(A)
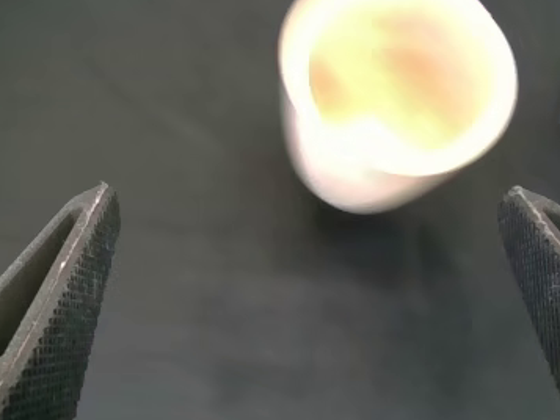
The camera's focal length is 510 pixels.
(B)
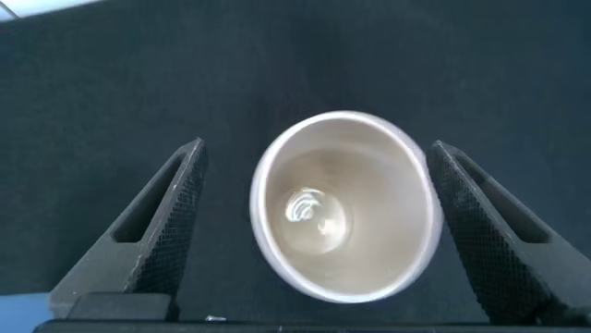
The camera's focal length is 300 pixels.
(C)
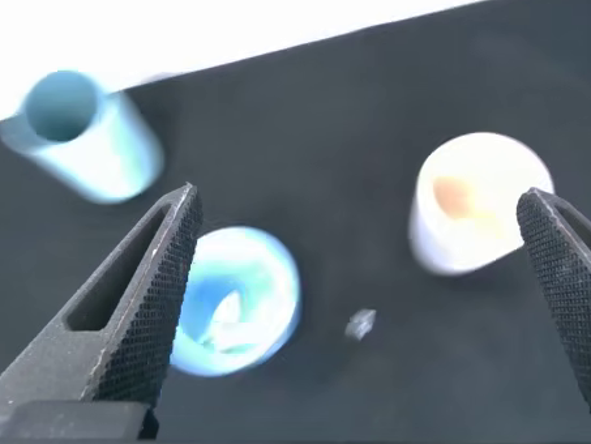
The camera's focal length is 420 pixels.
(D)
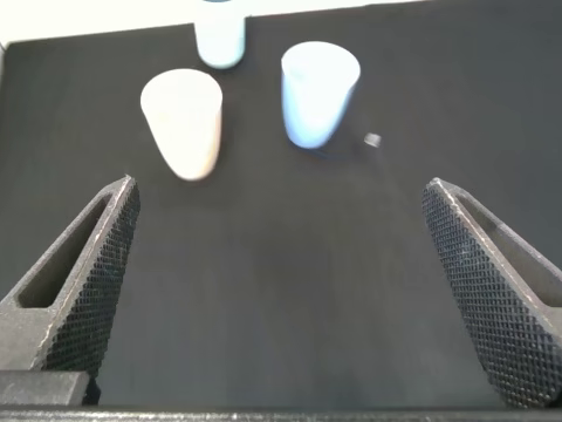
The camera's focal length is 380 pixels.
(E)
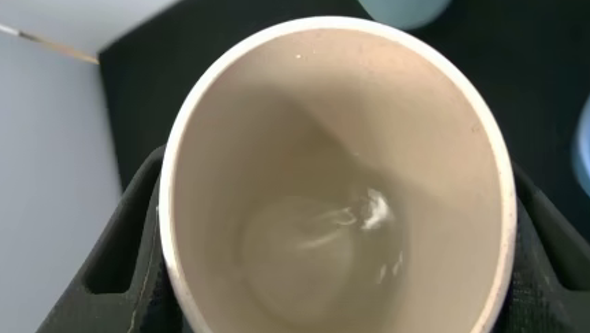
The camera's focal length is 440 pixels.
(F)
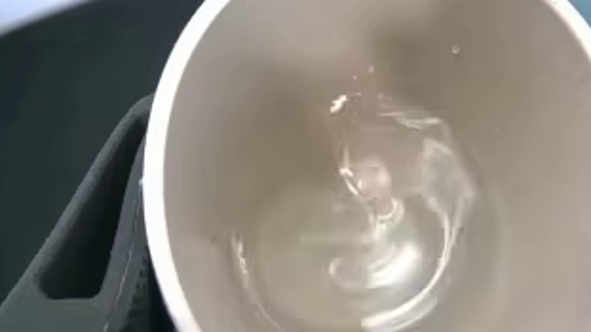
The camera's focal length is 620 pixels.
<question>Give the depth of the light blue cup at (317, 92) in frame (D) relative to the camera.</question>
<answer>38cm.</answer>
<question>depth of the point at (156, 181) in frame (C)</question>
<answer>39cm.</answer>
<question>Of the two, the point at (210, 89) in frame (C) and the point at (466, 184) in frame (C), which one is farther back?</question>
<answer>The point at (210, 89) in frame (C).</answer>
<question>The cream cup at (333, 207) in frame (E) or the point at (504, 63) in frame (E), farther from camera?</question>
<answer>The point at (504, 63) in frame (E).</answer>
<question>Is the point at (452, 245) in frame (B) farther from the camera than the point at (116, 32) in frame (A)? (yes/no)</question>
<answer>No.</answer>
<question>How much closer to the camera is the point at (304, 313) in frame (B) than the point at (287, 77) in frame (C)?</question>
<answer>23cm.</answer>
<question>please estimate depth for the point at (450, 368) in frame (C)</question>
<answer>30cm.</answer>
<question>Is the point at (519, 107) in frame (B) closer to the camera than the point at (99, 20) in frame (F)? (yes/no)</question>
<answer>Yes.</answer>
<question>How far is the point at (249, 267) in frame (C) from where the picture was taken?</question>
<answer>27cm.</answer>
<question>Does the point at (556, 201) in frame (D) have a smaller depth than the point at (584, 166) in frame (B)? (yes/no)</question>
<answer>No.</answer>
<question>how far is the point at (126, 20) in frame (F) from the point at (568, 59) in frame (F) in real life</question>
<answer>30cm.</answer>
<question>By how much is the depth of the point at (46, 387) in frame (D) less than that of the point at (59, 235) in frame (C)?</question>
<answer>33cm.</answer>
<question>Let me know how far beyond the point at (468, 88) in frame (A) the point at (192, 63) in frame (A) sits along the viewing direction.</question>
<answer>10cm.</answer>
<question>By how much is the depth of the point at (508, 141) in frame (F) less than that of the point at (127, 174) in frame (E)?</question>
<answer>34cm.</answer>
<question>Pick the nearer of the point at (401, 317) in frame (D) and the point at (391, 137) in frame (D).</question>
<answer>The point at (401, 317) in frame (D).</answer>
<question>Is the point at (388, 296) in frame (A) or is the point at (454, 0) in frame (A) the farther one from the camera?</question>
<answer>The point at (388, 296) in frame (A).</answer>
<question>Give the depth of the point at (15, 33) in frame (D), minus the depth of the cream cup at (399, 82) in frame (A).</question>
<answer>32cm.</answer>
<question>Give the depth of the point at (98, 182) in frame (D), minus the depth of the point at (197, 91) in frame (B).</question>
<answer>19cm.</answer>
